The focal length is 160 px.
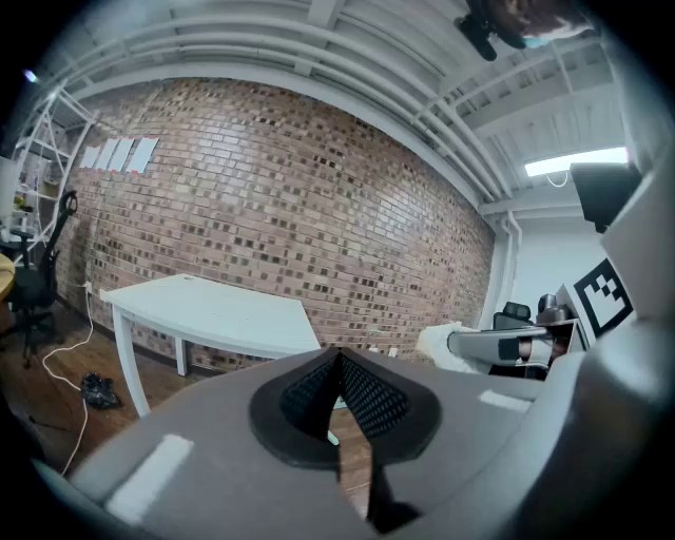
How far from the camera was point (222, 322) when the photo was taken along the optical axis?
452mm

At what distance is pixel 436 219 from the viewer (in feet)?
4.835

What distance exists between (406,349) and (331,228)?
1.396 meters

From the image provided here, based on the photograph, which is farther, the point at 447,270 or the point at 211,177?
the point at 447,270

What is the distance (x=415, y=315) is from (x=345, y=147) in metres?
1.642

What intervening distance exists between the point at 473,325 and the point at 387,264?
2098mm

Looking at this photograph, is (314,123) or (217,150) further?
(314,123)

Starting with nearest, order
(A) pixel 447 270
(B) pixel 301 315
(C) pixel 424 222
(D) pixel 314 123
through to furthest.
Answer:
(B) pixel 301 315
(D) pixel 314 123
(C) pixel 424 222
(A) pixel 447 270

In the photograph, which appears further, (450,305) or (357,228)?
(450,305)

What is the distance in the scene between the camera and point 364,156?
1.139 m

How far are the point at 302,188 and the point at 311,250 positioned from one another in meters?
0.435

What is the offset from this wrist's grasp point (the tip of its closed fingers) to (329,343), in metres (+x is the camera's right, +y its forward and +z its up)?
(-0.065, 1.052, -0.518)

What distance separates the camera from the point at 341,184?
3.582 ft

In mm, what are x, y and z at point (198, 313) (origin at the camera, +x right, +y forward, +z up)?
(-479, 438, -153)

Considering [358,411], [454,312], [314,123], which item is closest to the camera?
[358,411]

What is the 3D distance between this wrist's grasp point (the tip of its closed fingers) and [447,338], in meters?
0.125

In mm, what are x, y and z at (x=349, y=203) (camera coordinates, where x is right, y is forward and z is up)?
(94, 1126, 496)

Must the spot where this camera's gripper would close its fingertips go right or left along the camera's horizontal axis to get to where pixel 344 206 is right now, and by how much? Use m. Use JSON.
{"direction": "right", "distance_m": 0.046}

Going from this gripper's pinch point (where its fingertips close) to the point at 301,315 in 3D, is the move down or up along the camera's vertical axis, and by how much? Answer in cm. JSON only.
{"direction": "down", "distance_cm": 17.6}

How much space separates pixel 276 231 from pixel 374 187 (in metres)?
0.845

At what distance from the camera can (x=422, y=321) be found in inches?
59.03

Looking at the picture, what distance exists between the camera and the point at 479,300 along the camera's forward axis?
198.6cm

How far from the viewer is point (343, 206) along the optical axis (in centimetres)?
111.1

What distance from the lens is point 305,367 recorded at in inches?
3.08

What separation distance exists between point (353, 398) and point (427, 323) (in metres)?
1.815

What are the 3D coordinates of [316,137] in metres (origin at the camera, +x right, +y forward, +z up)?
(-0.152, 0.995, 1.003)

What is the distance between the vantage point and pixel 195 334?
1.173 feet
